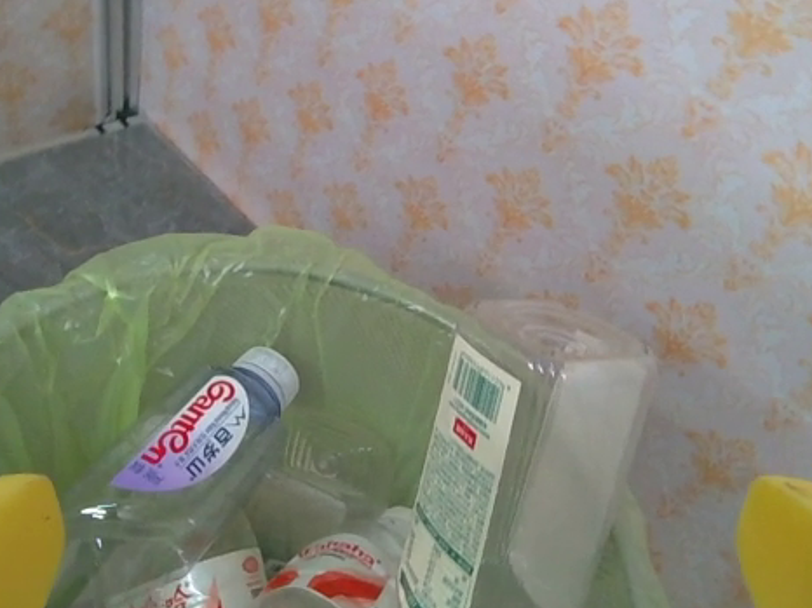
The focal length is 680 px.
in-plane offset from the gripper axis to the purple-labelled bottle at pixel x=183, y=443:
left 0.084 meters, down 0.110 meters
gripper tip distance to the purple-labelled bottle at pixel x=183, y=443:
0.194 meters
